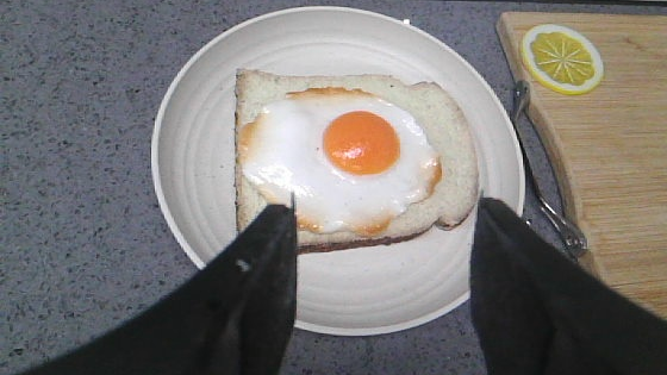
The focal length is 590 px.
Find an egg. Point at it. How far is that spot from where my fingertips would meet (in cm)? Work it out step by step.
Where the fingertips would meet: pixel (379, 271), depth ≈ 11.6 cm
Egg: pixel (353, 157), depth ≈ 30.9 cm
Ahead = object depth − fingertip depth = 30.9 − 11.6 = 19.3 cm
Right of the fingertips ≈ -1.5 cm
Down from the fingertips ≈ -0.5 cm
Straight-line distance = √(ahead² + right² + down²) = √(19.3² + (-1.5)² + (-0.5)²) = 19.4 cm
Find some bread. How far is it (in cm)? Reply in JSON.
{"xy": [426, 101], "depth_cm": 34.9}
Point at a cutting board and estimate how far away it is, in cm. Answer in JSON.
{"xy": [655, 152], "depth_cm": 37.2}
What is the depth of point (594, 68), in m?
0.400
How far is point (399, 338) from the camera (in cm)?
29.0
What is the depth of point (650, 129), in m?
0.383
